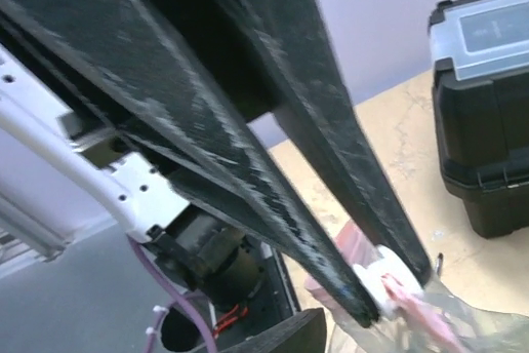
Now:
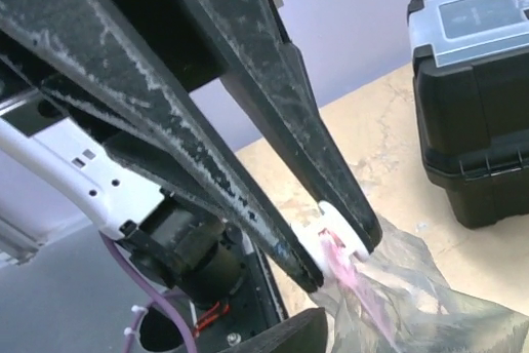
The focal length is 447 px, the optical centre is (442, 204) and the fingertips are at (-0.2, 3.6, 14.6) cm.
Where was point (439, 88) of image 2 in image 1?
[459, 101]
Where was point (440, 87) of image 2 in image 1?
[460, 100]
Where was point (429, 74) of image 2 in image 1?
[449, 87]
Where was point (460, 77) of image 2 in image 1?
[480, 91]
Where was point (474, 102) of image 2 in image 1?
[493, 115]
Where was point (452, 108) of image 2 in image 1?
[471, 120]
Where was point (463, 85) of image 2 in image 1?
[483, 99]
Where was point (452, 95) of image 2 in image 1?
[472, 108]
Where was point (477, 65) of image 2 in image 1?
[497, 79]
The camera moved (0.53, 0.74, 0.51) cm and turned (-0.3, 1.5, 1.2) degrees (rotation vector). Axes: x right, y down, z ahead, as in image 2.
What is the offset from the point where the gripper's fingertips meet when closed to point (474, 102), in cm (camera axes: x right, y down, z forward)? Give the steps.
Match in image 1: (493, 115)
Lens distortion: small
Corrected for the turn = (493, 115) rotated by (0.3, -1.5, -1.2) degrees = (479, 112)
Shift in y = 112 − 102 = 10 px
Pixels from centre = 112 − 204 = -92 px
Depth = (focal length × move down − pixels from centre × move ahead) / shift = (447 × 0.74 − (-92) × 0.51) / 10 = (330.78 − (-46.92)) / 10 = 377.7 / 10 = 37.8 cm
Right of the camera = (x − centre x) × depth / focal length = (474 − 442) × 37.8 / 447 = 2.7 cm
Down from the camera = (y − centre y) × depth / focal length = (102 − 204) × 37.8 / 447 = -8.6 cm
From the fingertips = (right, down, depth) − fingertips = (2.7, -8.6, 37.8) − (-0.2, 3.6, 14.6) = (2.9, -12.2, 23.2) cm
Would closing now pinch that exact spot? no
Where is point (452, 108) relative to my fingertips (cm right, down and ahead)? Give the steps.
Match in image 1: (471, 120)
Lens distortion: small
Corrected for the turn = (471, 120) rotated by (0.3, -1.5, -1.2) degrees = (458, 117)
Shift in y = 117 − 108 = 9 px, too small to triangulate
Depth by eye ≈ 38.6 cm
Right of the camera = (x − centre x) × depth / focal length = (452 − 442) × 38.6 / 447 = 0.9 cm
Down from the camera = (y − centre y) × depth / focal length = (108 − 204) × 38.6 / 447 = -8.3 cm
From the fingertips = (right, down, depth) − fingertips = (0.9, -8.3, 38.6) − (-0.2, 3.6, 14.6) = (1.1, -11.9, 24.0) cm
Would closing now pinch that exact spot? no
